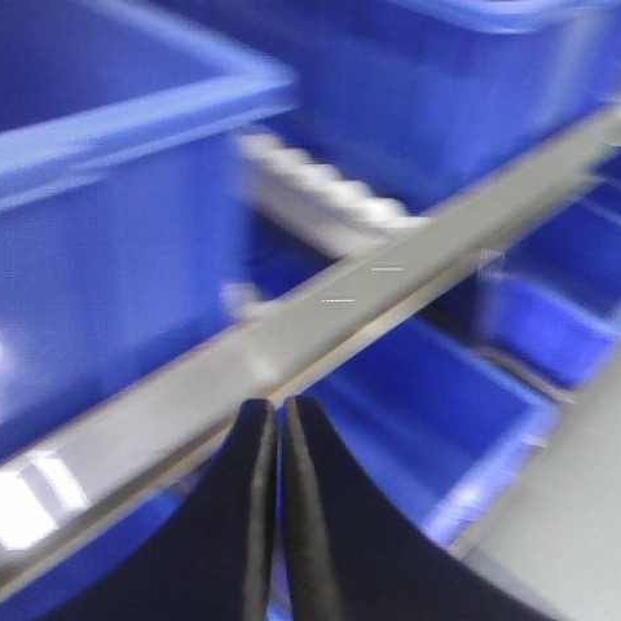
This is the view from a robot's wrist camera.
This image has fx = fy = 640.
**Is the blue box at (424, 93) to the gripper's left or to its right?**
right

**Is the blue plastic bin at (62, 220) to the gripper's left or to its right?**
left

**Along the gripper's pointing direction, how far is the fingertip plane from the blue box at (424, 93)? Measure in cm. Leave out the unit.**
41.8

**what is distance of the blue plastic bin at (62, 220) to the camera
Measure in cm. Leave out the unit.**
26.2

